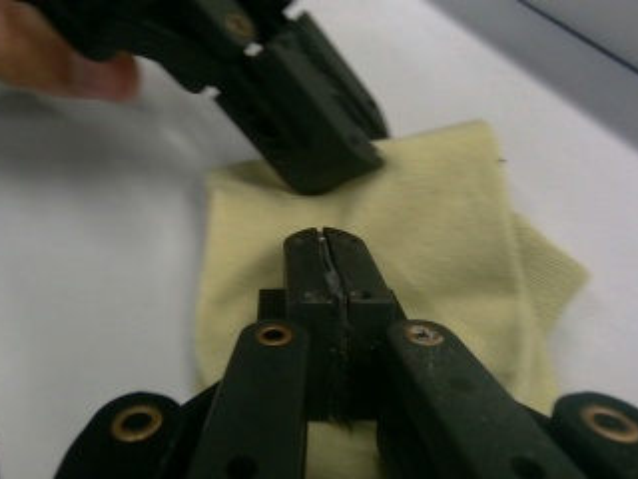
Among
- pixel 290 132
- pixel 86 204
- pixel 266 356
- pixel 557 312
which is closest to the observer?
pixel 266 356

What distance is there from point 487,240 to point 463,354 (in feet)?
0.129

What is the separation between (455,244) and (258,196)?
5.2 cm

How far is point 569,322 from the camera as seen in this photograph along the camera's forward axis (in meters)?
0.120

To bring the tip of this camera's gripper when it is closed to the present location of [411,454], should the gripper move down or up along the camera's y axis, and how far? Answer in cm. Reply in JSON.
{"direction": "down", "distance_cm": 2.3}

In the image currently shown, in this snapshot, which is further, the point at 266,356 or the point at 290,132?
the point at 290,132

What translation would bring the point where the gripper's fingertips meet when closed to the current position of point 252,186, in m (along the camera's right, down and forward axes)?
(-0.018, -0.021, 0.006)

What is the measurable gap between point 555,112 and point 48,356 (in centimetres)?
18.1

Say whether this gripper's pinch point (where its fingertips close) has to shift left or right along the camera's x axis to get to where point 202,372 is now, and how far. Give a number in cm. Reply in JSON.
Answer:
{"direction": "left", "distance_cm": 2.5}

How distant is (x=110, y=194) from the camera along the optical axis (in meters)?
0.142

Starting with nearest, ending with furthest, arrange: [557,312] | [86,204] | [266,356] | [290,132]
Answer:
[266,356], [290,132], [557,312], [86,204]

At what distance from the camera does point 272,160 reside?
100 mm

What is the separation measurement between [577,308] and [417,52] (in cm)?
11.2

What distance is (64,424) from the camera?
10.6cm

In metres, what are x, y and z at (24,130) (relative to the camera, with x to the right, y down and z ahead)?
(-0.112, -0.042, 0.156)

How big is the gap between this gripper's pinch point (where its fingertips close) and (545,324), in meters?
0.060

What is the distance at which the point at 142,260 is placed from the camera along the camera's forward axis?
0.425 feet

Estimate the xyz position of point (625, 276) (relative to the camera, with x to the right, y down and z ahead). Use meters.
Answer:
(0.084, 0.010, 0.127)

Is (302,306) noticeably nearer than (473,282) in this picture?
Yes

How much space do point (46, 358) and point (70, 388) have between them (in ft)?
0.039

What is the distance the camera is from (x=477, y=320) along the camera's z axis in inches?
3.70

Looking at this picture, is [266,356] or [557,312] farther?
[557,312]

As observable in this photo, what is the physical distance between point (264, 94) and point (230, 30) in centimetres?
1.7

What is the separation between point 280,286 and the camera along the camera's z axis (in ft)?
0.331

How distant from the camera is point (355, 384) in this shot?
0.075 meters

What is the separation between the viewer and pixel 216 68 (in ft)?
0.319

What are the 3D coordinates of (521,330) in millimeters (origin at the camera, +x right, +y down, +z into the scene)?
(41, 18, 91)
